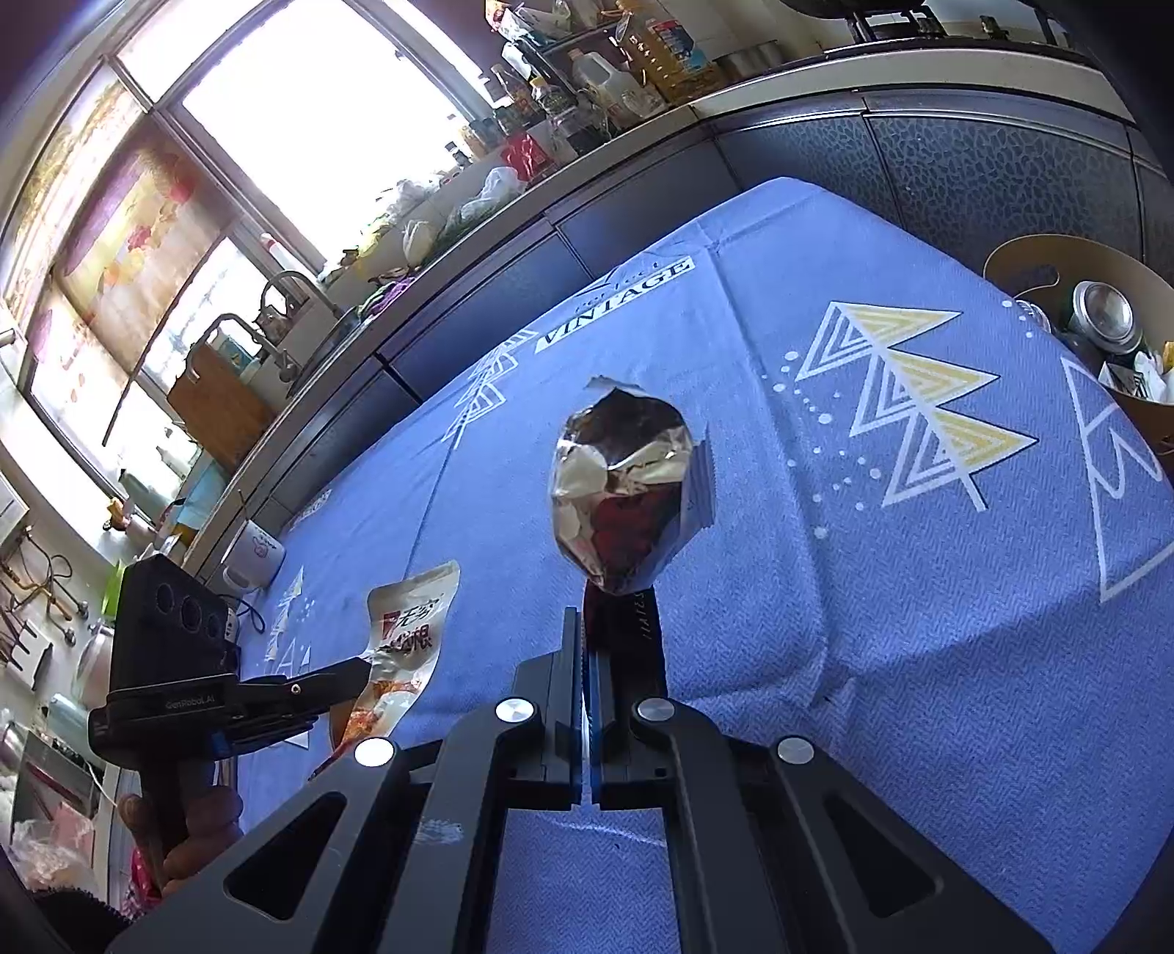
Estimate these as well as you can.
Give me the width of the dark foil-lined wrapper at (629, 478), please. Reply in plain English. Roughly 1.4 inches.
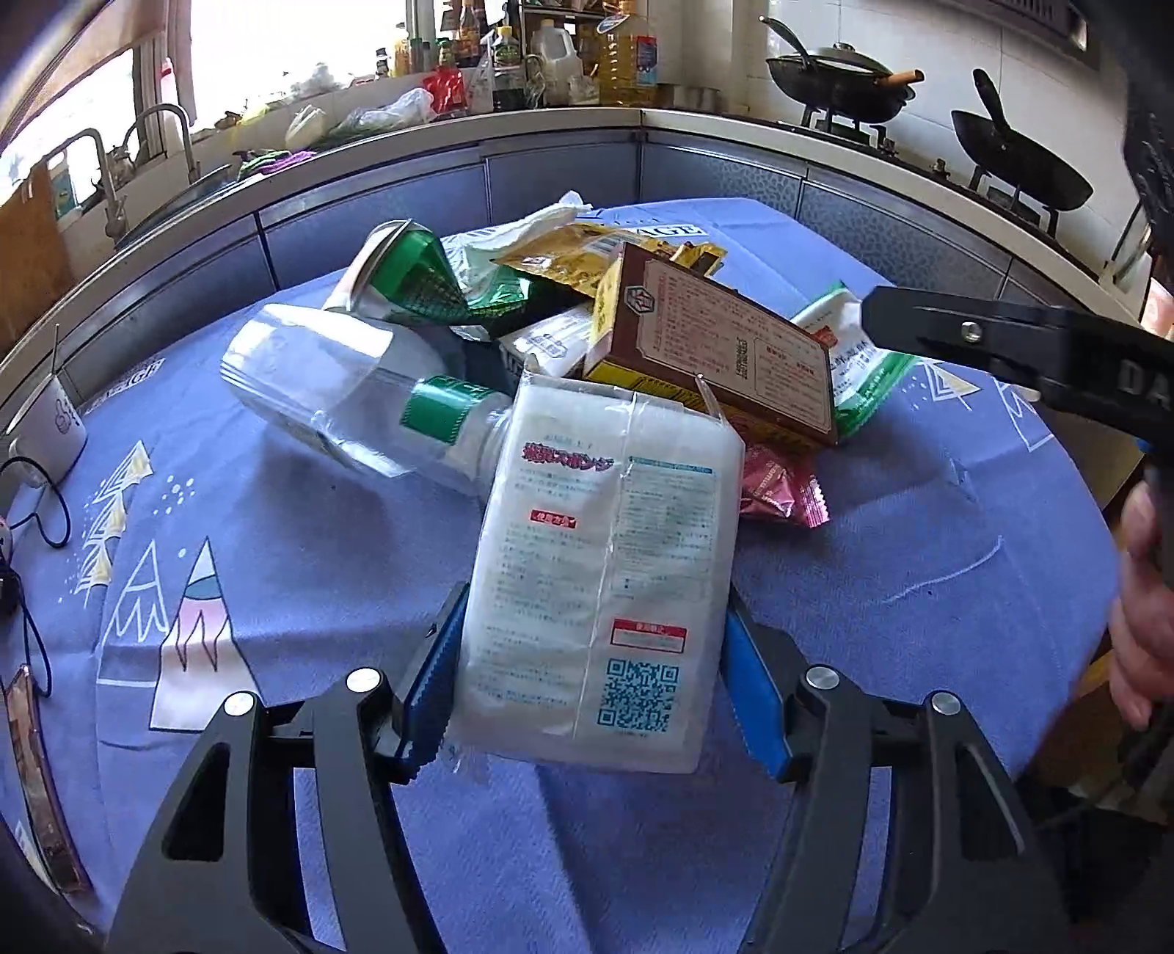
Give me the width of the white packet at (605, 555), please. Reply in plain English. Roughly 2.3 inches.
